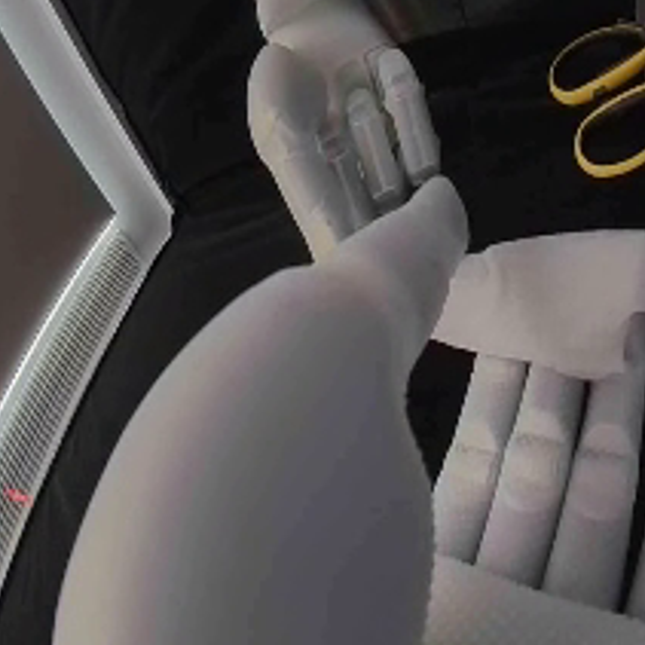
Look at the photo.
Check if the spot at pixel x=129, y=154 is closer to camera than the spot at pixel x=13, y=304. nope
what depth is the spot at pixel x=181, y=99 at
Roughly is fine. about 54 in
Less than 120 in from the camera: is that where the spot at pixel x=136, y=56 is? yep
